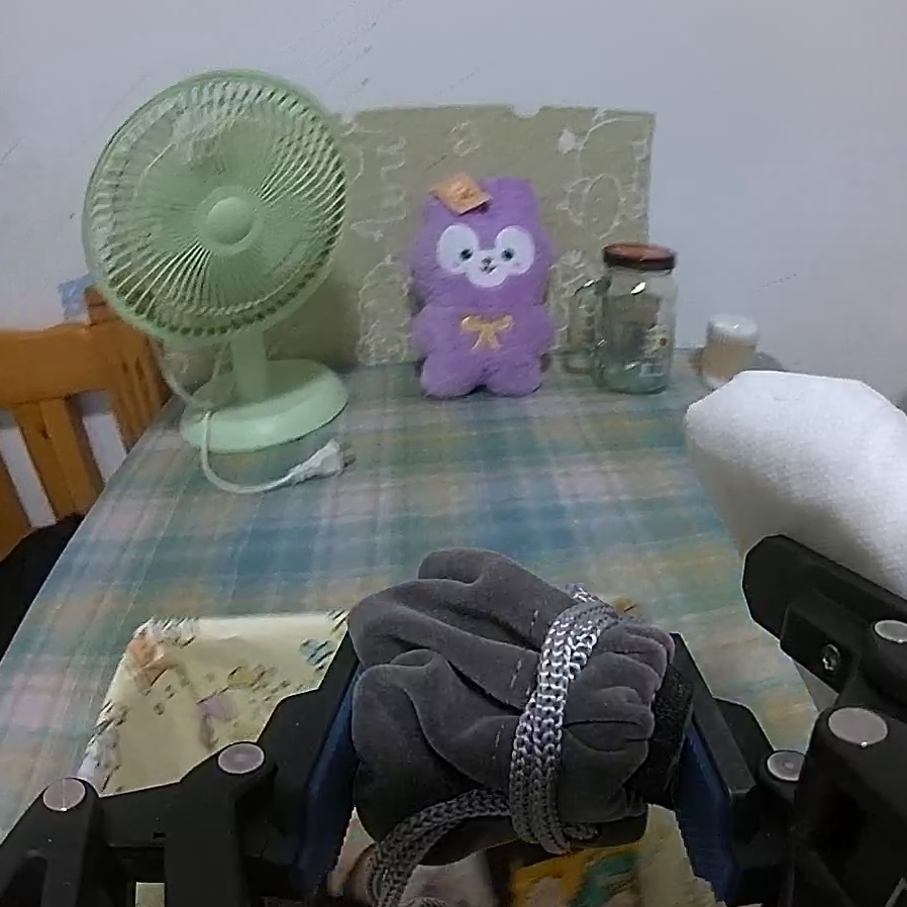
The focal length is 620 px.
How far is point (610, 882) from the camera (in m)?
0.178
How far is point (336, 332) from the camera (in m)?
0.667
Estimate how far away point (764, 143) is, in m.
0.603
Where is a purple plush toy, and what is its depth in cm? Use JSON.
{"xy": [484, 301], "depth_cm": 56.9}
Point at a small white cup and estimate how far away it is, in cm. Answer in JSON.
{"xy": [731, 346], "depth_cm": 60.4}
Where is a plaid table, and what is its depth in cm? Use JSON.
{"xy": [484, 473], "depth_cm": 49.6}
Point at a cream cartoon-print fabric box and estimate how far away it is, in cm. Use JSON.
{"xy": [181, 685], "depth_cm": 21.9}
